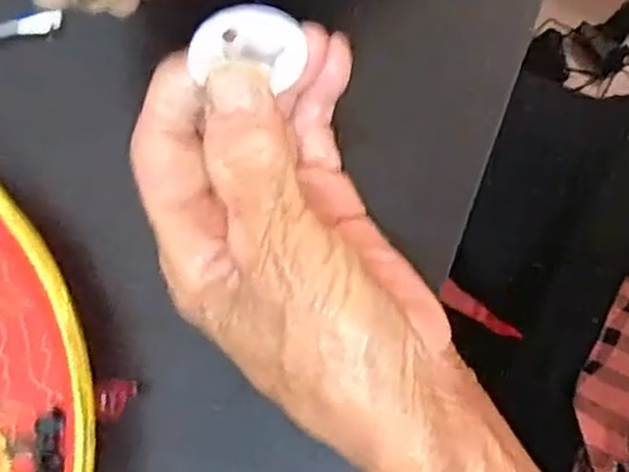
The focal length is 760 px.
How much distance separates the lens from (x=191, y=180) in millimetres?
224

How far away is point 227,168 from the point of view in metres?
0.20

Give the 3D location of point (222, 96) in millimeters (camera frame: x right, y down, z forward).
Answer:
(-24, -37, 199)

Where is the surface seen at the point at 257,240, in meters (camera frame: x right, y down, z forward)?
(-0.015, 0.001, 0.197)

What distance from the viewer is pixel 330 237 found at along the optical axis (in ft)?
0.65

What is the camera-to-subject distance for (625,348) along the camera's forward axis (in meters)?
0.37

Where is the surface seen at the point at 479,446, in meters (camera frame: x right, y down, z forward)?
(0.049, 0.063, 0.224)

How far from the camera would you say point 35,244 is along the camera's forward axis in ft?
0.79

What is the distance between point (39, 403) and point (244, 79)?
0.13 m

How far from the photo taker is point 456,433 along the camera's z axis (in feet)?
0.71

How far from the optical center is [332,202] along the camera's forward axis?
0.25 meters

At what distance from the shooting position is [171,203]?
0.735ft

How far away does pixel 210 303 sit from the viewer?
0.22 metres
